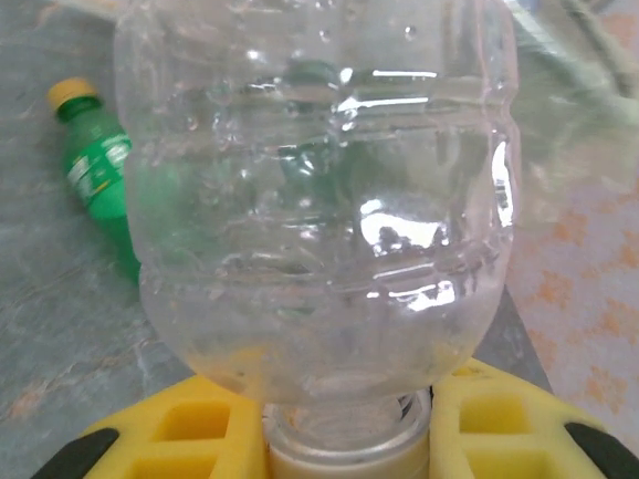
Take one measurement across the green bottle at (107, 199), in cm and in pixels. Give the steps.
Real size: about 14.2 cm
Edge pixels: (79, 78), (124, 270)
Size in pixels = sqrt((124 - 79)^2 + (270 - 78)^2) = 197 px
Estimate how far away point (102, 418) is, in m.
0.254
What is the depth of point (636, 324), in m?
0.556
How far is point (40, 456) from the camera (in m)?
0.230
